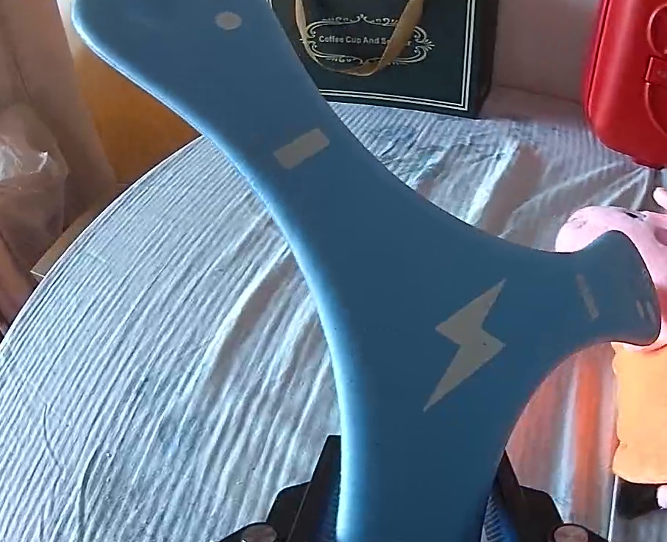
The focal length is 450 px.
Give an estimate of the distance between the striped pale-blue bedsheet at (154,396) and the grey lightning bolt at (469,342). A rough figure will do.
24 cm.
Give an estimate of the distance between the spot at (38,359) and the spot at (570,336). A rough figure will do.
37 cm.
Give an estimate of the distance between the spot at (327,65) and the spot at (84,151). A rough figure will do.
77 cm.
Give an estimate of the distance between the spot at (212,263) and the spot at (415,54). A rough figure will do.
31 cm.
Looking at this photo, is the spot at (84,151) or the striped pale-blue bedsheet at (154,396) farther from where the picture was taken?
The spot at (84,151).
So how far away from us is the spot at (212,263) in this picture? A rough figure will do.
35 cm.
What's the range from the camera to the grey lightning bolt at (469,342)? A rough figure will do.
9 cm.
